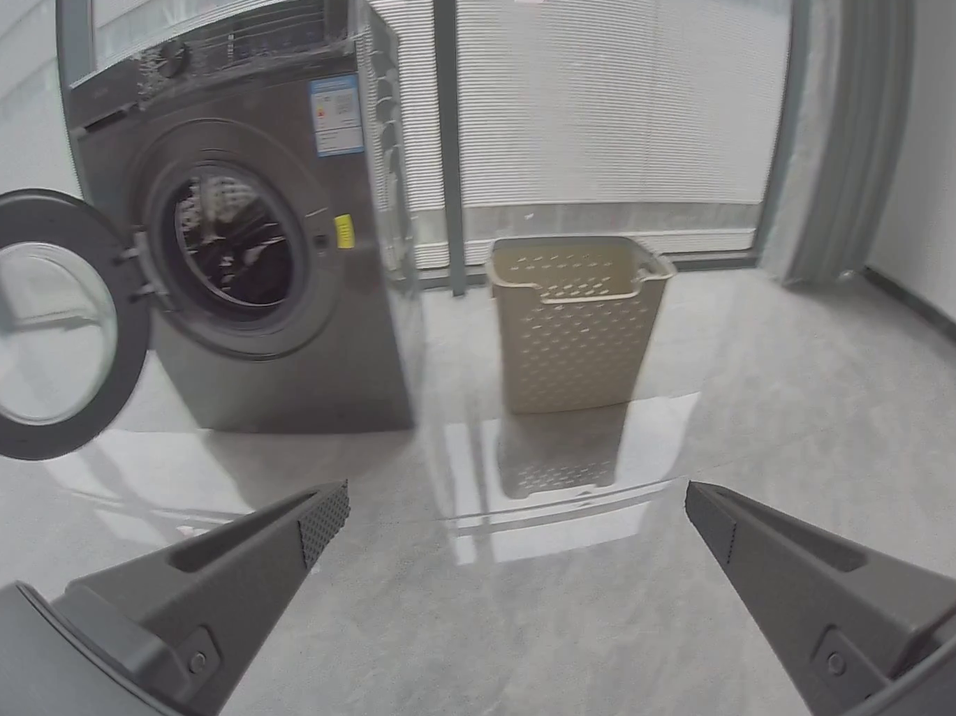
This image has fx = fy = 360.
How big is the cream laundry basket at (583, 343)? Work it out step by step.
True size ≈ 41.3 cm
Endpoints: (579, 236), (586, 408)
Size in the image = √((586 - 579)² + (408 - 236)²) = 172 px
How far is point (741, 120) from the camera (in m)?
1.237
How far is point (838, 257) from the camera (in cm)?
128.4
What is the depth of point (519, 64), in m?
1.038
